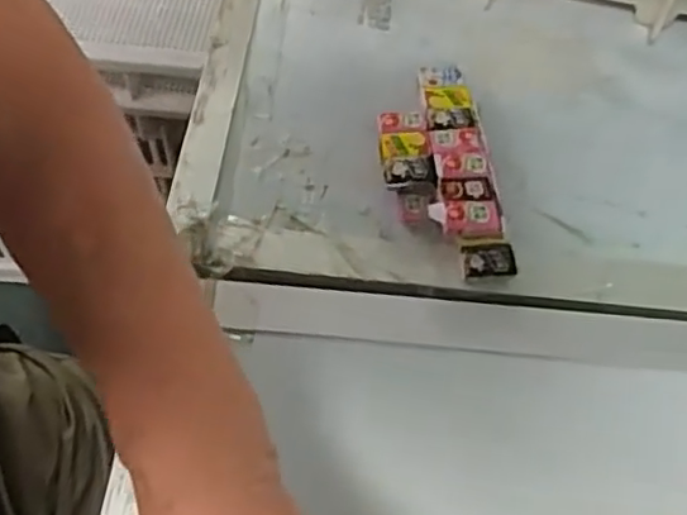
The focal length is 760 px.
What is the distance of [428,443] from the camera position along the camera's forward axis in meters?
0.348

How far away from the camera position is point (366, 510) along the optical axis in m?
0.332

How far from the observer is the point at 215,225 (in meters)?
0.396

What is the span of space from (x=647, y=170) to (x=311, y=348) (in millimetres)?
211

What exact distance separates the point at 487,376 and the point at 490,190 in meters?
0.092

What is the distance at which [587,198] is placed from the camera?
1.373 ft

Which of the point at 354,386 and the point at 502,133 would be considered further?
the point at 502,133

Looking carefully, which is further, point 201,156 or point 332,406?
point 201,156

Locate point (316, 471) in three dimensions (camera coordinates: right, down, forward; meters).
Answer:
(-0.013, 0.090, 0.339)

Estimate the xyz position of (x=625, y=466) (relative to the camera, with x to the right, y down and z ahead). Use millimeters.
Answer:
(118, 86, 347)

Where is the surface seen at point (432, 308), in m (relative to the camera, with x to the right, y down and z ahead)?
(0.041, 0.023, 0.376)

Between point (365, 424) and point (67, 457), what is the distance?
0.609 ft

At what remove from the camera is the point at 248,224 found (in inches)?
15.76

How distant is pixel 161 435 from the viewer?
9.75 inches

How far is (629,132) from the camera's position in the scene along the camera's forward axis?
446 millimetres

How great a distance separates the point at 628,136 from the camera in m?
0.444

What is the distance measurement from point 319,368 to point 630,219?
18.2 centimetres

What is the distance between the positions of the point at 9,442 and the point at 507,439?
0.266m

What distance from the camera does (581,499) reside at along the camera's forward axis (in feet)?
1.116

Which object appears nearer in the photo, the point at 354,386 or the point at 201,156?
the point at 354,386

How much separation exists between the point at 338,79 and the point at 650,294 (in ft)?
0.684
